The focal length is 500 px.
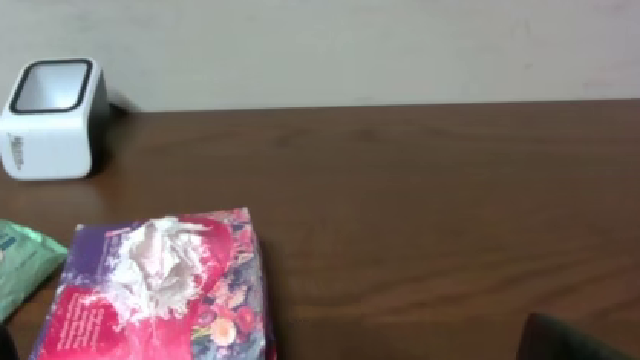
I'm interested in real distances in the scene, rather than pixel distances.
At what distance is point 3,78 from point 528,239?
0.581 metres

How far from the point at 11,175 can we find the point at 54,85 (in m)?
0.097

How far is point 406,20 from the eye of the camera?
567 millimetres

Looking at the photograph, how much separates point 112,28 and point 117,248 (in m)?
0.350

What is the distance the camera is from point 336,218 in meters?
0.417

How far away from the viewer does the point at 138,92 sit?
578 mm

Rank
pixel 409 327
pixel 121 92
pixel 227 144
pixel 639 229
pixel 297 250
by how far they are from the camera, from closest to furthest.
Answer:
1. pixel 409 327
2. pixel 297 250
3. pixel 639 229
4. pixel 227 144
5. pixel 121 92

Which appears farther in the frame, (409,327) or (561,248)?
(561,248)

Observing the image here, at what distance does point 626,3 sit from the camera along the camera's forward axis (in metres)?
0.586

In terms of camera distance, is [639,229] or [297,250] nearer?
[297,250]

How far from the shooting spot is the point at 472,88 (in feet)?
2.030

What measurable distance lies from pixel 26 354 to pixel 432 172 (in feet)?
1.206

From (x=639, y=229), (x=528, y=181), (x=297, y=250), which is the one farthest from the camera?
(x=528, y=181)

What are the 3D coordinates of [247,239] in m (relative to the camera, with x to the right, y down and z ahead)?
(-0.045, 0.036, 0.300)

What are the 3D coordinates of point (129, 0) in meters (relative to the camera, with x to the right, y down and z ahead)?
(-0.209, -0.196, 0.522)

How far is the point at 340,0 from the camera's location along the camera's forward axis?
548mm

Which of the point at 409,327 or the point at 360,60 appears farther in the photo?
the point at 360,60

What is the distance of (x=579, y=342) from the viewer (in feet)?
0.280

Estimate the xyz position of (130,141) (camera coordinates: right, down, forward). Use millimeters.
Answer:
(-210, -42, 530)

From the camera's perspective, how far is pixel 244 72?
579 millimetres

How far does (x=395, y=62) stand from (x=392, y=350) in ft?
1.233

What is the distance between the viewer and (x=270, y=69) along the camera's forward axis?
58.0cm

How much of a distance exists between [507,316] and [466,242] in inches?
2.96
